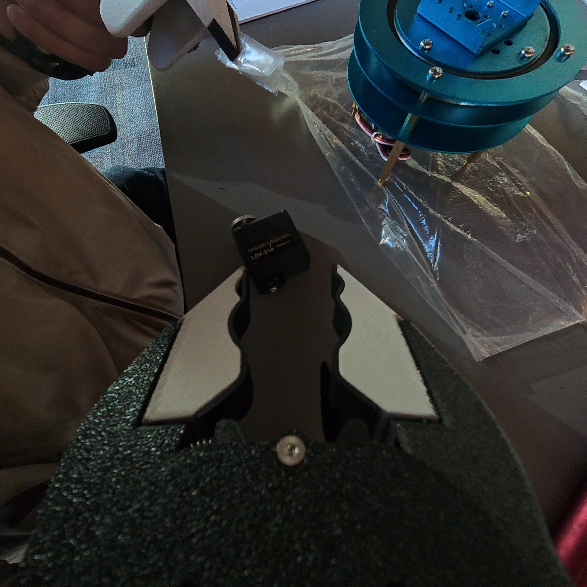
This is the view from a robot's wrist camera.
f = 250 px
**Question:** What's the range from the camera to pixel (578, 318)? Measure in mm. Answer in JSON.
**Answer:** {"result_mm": 163}

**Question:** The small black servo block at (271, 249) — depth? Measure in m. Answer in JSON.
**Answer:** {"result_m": 0.16}

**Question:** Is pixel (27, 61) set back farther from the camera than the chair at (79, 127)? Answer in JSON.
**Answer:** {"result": false}

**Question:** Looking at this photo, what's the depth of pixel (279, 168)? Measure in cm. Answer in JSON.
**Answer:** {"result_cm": 20}

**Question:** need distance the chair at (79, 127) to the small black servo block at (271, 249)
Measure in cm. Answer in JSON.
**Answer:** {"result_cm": 41}

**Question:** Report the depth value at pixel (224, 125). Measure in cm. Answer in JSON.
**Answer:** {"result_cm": 21}

